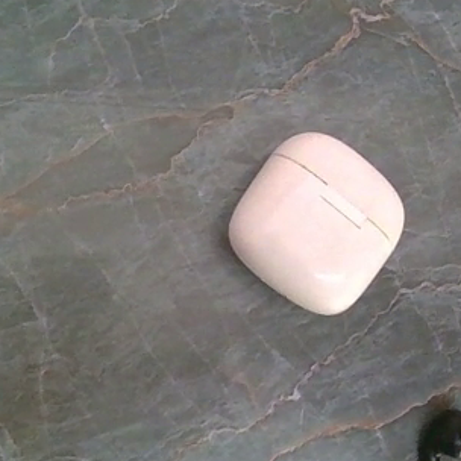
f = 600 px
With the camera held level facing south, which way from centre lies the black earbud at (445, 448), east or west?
West.
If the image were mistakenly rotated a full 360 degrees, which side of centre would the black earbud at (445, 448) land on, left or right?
Right.
